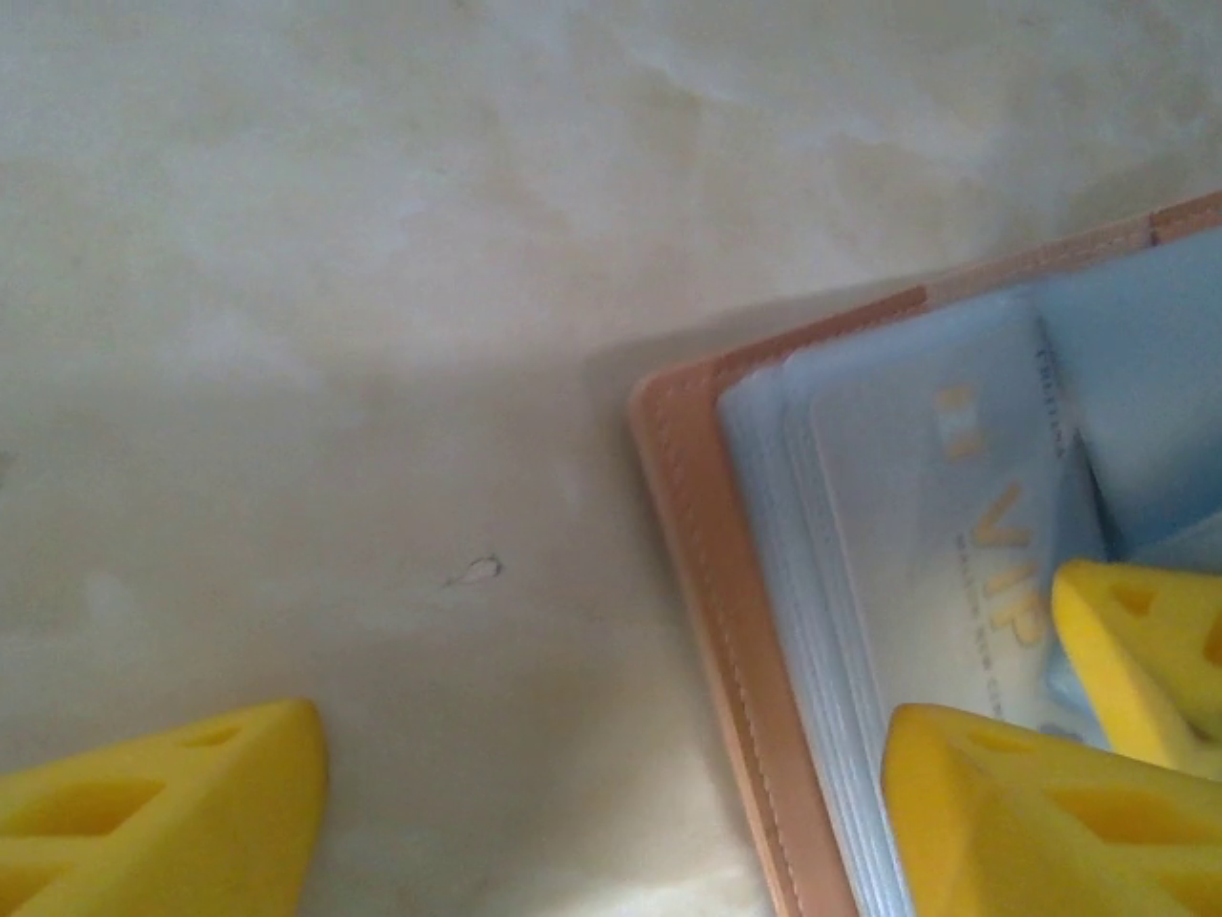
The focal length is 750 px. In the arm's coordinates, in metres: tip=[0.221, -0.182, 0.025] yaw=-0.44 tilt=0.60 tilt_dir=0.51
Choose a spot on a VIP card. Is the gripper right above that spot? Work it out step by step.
VIP card: at (955, 535)
Where the gripper would land: (569, 709)
Gap right in the image ≈ 0.057 m
Gap up in the image ≈ 0.025 m
Image right, in the arm's axes = (cos(yaw), sin(yaw)) = (cos(-0.44), sin(-0.44)) = (0.905, -0.426)
Image up, in the arm's axes = (-sin(yaw), cos(yaw)) = (0.426, 0.905)
Move = gap right × image right + gap up × image up = 0.057 × (0.905, -0.426) + 0.025 × (0.426, 0.905) = (0.062, -0.002) m
New position = tip + move = (0.221, -0.182) + (0.062, -0.002) = (0.283, -0.184) m
Length of the move = √(0.062² + (-0.002)²) = 0.062 m
Lined up (within 0.02 m)? 0.062 ≥ 0.02, so no
